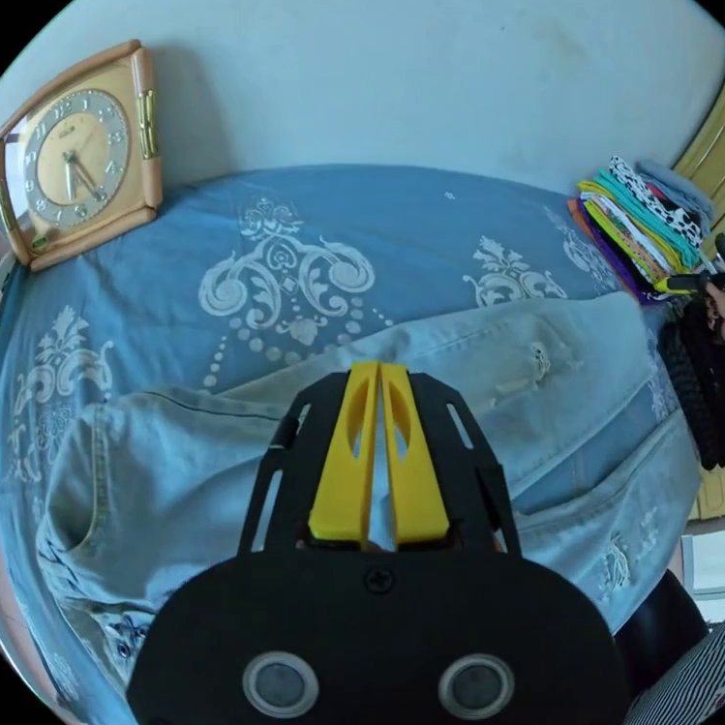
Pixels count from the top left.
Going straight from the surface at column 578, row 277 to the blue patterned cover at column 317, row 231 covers 66.3 centimetres.
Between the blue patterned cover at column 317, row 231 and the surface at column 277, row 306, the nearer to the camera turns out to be the surface at column 277, row 306.
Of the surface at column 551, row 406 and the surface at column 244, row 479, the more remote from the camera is the surface at column 551, row 406.
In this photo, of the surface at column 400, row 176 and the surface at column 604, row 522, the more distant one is the surface at column 400, row 176.
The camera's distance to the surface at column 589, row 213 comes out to 63.8 centimetres.
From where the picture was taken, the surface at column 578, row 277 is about 56.9 centimetres away.
